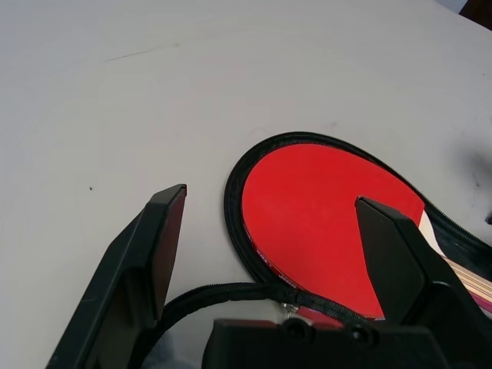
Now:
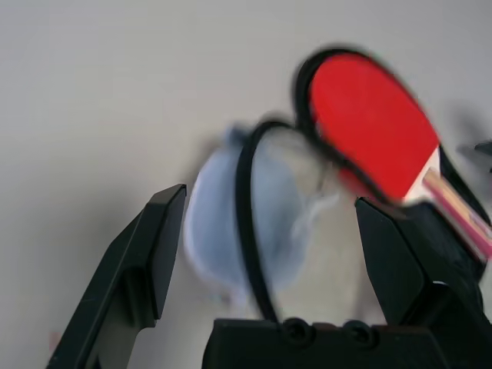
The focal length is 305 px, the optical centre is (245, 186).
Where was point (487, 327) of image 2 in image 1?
on the gripper
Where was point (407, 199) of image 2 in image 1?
hidden
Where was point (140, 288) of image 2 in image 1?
on the gripper
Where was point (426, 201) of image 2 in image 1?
hidden
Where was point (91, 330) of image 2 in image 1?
on the gripper
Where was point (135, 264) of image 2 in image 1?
on the gripper
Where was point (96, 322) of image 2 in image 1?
on the gripper
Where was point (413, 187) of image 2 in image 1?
hidden
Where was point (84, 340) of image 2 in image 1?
on the gripper
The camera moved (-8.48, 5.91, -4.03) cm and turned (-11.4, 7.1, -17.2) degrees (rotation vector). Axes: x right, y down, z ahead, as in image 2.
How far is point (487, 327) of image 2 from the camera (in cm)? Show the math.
Same point in image 1: it moves with the camera, so can't triangulate
Depth by eye ≈ 6.9 cm
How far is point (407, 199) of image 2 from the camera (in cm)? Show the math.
Same point in image 1: hidden, so can't triangulate
Depth by eye ≈ 27.4 cm
